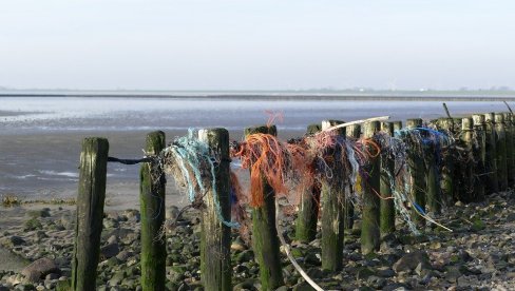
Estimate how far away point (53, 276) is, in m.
9.21
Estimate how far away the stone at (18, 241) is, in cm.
1150.8
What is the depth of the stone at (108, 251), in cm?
1041.4
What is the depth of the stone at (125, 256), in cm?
1010.5
